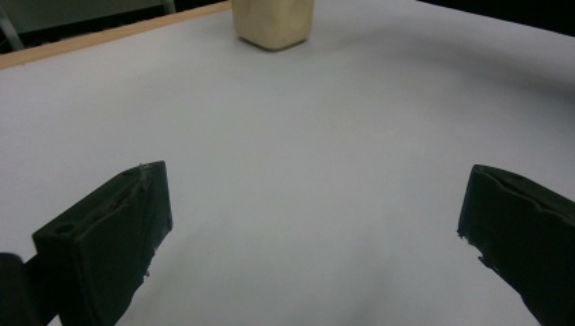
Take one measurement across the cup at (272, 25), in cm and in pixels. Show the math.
Actual span ≈ 9.8 cm
Endpoints: (233, 25), (311, 25)
Span in the image = 311 − 233 = 78 px
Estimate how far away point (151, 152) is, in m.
0.222
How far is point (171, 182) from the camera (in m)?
0.201
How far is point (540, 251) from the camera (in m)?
0.065
